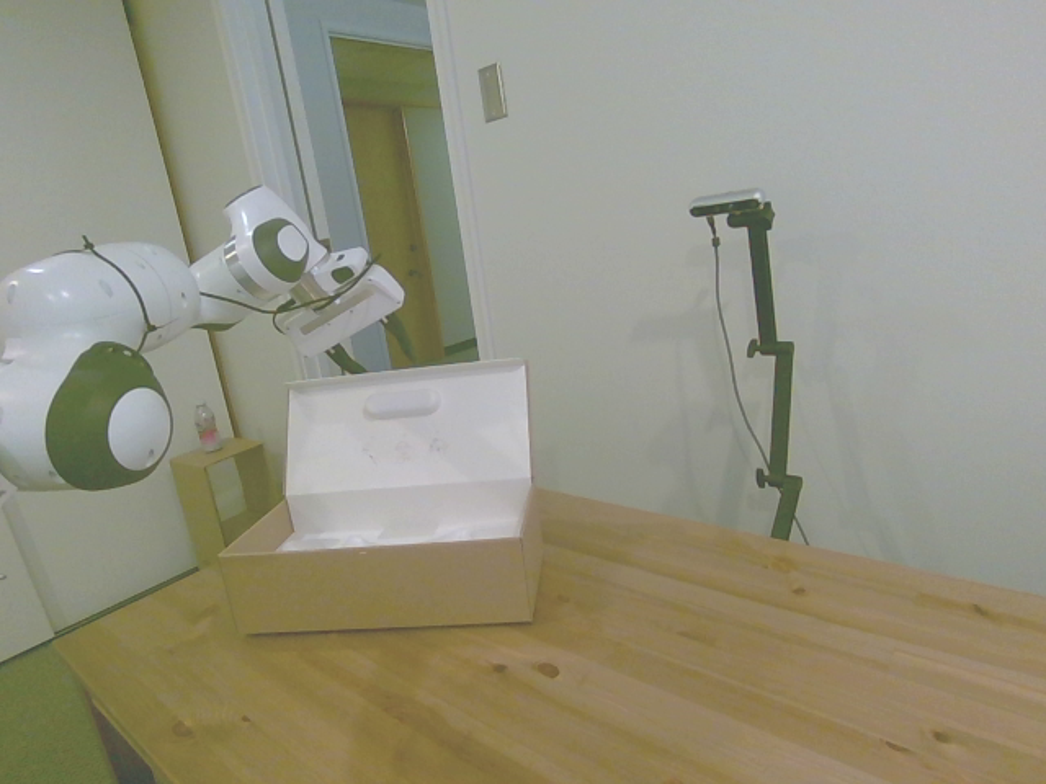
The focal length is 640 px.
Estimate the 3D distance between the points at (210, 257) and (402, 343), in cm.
30.4
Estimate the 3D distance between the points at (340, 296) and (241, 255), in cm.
17.6
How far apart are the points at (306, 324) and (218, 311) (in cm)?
15.9
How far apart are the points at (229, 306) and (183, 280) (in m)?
0.209
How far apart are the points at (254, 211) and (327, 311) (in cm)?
18.5
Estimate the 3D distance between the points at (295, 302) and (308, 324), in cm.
3.7
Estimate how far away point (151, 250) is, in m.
0.642
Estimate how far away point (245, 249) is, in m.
0.823
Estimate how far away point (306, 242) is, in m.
0.897
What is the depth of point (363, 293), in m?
0.979
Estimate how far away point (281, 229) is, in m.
0.856
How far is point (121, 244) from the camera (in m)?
0.628
